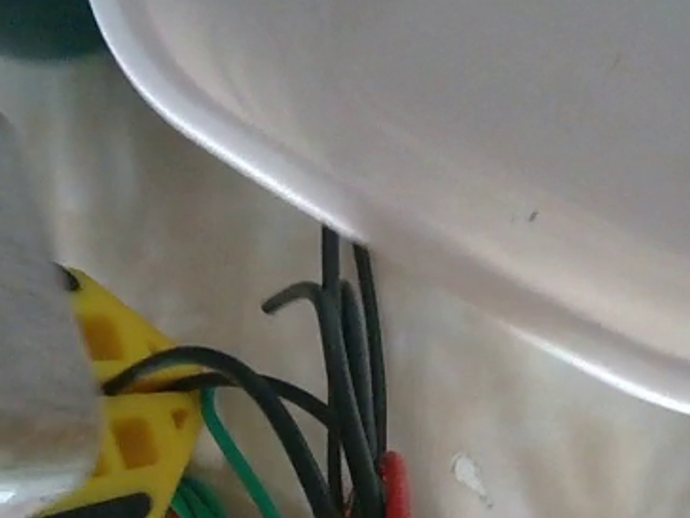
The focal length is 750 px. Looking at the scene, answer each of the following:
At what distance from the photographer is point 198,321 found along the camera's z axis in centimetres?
18.6

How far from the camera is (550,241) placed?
0.158 m

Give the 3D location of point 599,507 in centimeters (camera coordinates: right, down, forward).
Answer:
(5.3, 5.2, 15.0)

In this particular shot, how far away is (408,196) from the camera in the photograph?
0.170m

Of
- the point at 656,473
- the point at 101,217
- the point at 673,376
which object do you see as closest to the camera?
the point at 673,376

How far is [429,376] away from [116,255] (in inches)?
3.45

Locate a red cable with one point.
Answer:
[395,486]

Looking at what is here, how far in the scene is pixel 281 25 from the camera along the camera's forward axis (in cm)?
18.5

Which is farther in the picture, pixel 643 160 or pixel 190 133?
pixel 643 160

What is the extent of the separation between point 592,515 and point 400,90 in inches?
4.03

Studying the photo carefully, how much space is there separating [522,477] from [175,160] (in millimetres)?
113

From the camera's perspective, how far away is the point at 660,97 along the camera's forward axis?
0.151 meters

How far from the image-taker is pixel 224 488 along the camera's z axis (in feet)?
0.586

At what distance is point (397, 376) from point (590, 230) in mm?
53

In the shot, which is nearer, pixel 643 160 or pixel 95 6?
pixel 95 6

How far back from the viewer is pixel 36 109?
0.683 ft

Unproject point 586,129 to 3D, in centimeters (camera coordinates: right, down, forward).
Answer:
(5.1, -2.7, 15.6)

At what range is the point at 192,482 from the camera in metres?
0.180
